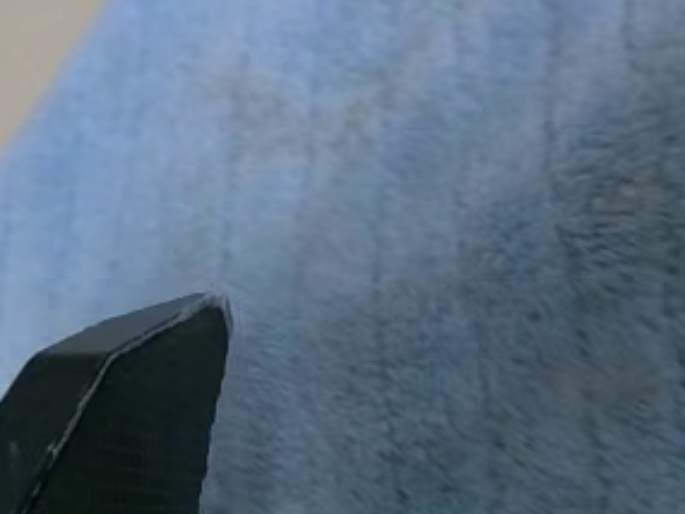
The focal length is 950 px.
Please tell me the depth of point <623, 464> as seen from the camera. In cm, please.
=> ~9.5 cm
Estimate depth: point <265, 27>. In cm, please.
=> ~15.9 cm
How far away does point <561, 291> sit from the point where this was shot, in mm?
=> ~103 mm
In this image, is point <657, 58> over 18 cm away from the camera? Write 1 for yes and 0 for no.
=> 0
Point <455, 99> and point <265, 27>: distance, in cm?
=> ~4.7 cm
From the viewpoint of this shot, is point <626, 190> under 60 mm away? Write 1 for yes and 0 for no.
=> 0
